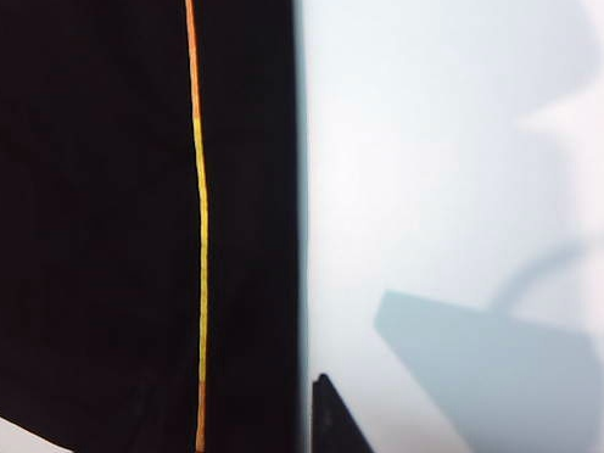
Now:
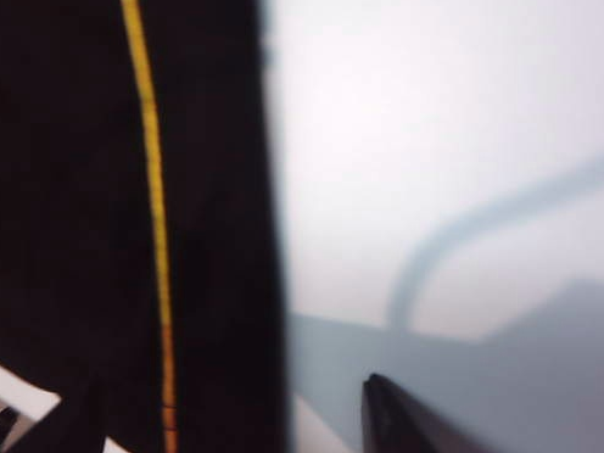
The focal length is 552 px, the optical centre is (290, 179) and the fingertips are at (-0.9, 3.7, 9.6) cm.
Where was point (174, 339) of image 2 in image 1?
[207, 393]
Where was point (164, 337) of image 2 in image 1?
[200, 391]
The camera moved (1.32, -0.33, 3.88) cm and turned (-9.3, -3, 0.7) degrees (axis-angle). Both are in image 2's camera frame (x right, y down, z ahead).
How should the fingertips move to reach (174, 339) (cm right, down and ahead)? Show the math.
Same point in image 1: (207, 393)
Lens distortion: small
With the camera's turn undone = (207, 393) rotated by (9.3, 3, -0.7) degrees = (242, 295)
Shift in x = 242 - 174 = 68 px
Pixels from centre = 242 - 290 = -48 px
Depth = (focal length * move right - pixels from centre * move ahead) / shift = (552 * 1.32 - (-48) * 3.88) / 68 = (728.64 - (-186.24)) / 68 = 914.88 / 68 = 13.5 cm
Right of the camera = (x - centre x) * depth / focal length = (174 - 290) * 13.5 / 552 = -2.8 cm
Down from the camera = (y - centre y) * depth / focal length = (339 - 179) * 13.5 / 552 = 3.9 cm
From the fingertips = (right, down, depth) - fingertips = (-2.8, 3.9, 13.5) - (-0.9, 3.7, 9.6) = (-1.9, 0.2, 3.9) cm
Is that point where the fingertips would close? no
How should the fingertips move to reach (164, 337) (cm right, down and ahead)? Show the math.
Same point in image 1: (200, 391)
Lens distortion: small
With the camera's turn undone = (200, 391) rotated by (9.3, 3, -0.7) degrees = (235, 293)
Shift in x = 235 - 164 = 71 px
Pixels from centre = 235 - 290 = -55 px
Depth = (focal length * move right - pixels from centre * move ahead) / shift = (552 * 1.32 - (-55) * 3.88) / 71 = (728.64 - (-213.4)) / 71 = 942.04 / 71 = 13.3 cm
Right of the camera = (x - centre x) * depth / focal length = (164 - 290) * 13.3 / 552 = -3.0 cm
Down from the camera = (y - centre y) * depth / focal length = (337 - 179) * 13.3 / 552 = 3.8 cm
From the fingertips = (right, down, depth) - fingertips = (-3.0, 3.8, 13.3) - (-0.9, 3.7, 9.6) = (-2.1, 0.1, 3.7) cm
Is that point where the fingertips would close? no
